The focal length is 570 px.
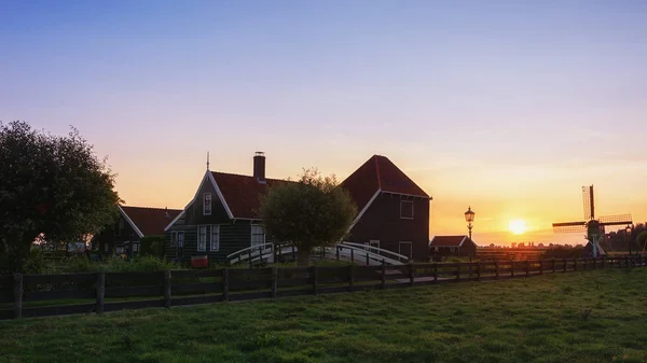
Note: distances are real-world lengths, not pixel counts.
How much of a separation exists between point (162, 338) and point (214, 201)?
29400 millimetres

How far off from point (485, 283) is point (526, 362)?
1715 centimetres

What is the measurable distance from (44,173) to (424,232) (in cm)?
3105

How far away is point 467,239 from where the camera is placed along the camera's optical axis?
78.8 m

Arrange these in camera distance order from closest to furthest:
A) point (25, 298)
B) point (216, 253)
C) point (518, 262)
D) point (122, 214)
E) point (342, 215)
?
1. point (25, 298)
2. point (342, 215)
3. point (518, 262)
4. point (216, 253)
5. point (122, 214)

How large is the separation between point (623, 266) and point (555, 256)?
548 inches

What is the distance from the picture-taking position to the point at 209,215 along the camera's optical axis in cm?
4141

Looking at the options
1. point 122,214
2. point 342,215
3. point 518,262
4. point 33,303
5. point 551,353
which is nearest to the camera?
point 551,353

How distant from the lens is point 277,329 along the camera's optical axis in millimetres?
13422

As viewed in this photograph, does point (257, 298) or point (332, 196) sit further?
point (332, 196)

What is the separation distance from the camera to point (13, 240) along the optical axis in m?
20.0

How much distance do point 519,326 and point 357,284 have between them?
8.79 metres

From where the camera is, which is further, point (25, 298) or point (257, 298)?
point (257, 298)

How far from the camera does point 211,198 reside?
1626 inches

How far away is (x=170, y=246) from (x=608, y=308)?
35.8 meters

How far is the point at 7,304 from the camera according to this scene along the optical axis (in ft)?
46.5

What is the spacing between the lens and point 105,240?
61656 millimetres

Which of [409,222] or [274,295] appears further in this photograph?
[409,222]

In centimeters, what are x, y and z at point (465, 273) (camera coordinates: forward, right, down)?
(2783, 691, 446)

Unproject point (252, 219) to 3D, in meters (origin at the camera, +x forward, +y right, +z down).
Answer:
(39.47, -4.88, 2.61)

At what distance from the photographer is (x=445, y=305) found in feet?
60.3

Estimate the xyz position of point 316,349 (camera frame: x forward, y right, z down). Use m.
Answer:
(11.30, -0.14, 3.33)

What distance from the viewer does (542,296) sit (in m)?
21.2
